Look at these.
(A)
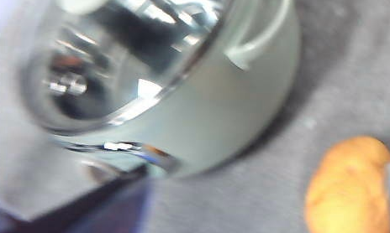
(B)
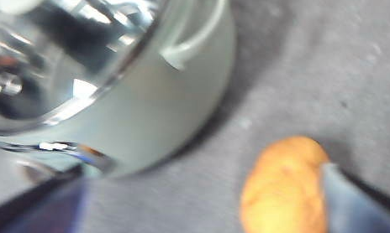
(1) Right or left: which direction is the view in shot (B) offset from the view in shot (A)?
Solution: right
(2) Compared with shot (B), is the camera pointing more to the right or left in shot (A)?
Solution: left
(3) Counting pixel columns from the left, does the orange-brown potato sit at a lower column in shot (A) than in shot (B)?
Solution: no
